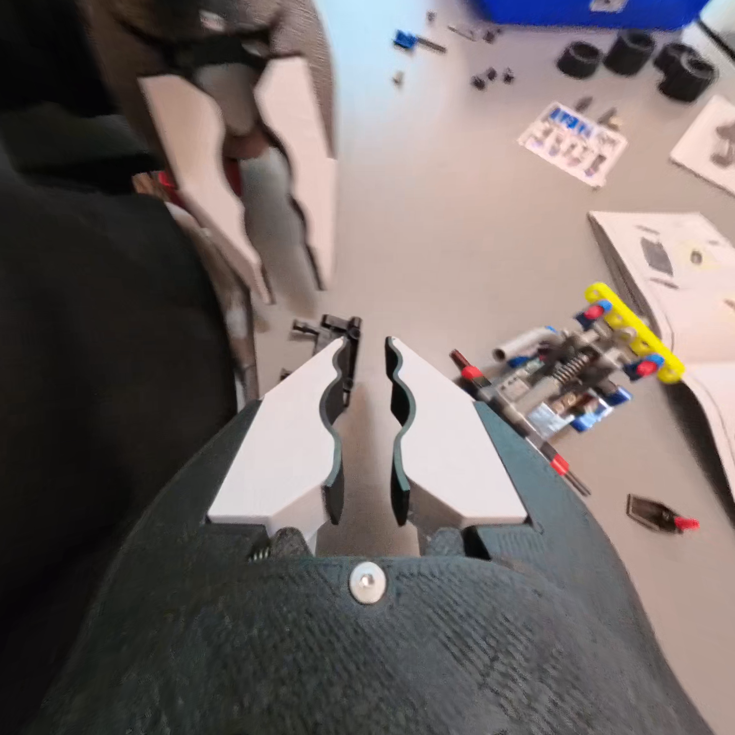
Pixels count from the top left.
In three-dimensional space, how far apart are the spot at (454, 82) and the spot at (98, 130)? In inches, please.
It's about 13 in.
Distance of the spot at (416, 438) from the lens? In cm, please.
It's 8 cm away.
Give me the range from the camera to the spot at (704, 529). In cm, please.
I'd estimate 17 cm.
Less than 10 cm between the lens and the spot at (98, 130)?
No.
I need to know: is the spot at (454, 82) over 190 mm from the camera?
Yes.
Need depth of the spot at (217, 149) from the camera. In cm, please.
14 cm.
